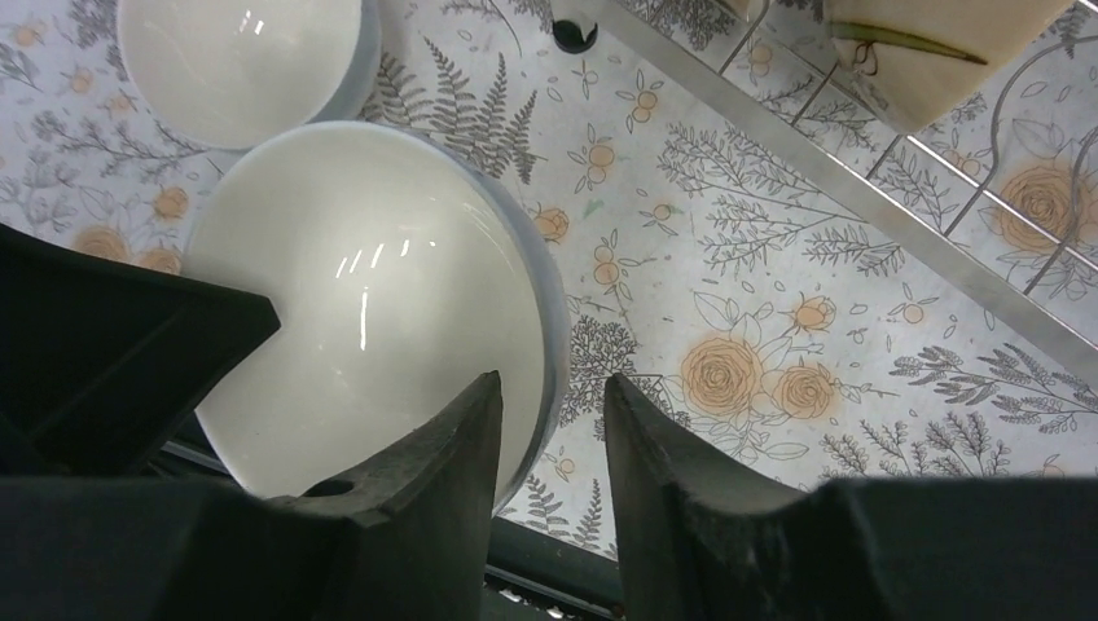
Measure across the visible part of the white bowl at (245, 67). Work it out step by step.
True span: about 10.8 cm
Opposite edges: (128, 74), (374, 74)
Apparent span = 374 - 128 = 246 px
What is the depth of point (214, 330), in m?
0.162
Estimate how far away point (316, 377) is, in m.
0.190
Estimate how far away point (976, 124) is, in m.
0.268
